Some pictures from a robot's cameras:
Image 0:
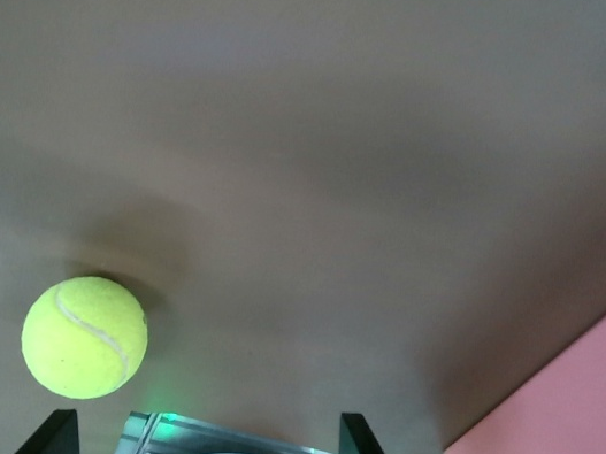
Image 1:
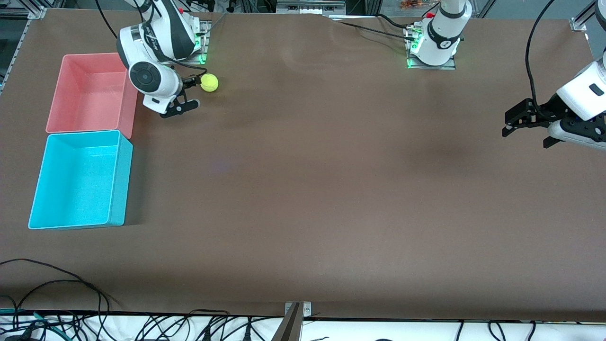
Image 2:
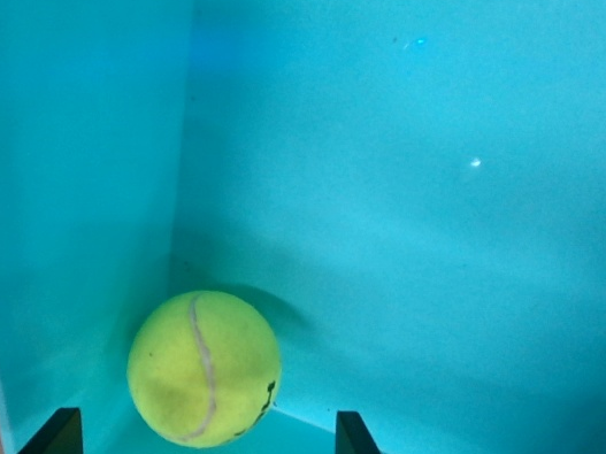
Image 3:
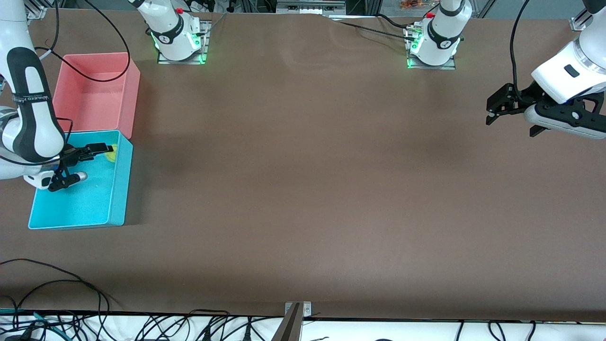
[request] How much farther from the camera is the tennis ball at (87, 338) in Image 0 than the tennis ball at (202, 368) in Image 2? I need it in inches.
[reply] 2.4 inches
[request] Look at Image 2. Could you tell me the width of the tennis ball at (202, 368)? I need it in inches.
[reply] 2.5 inches
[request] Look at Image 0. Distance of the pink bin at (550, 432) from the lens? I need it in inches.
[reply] 10.8 inches
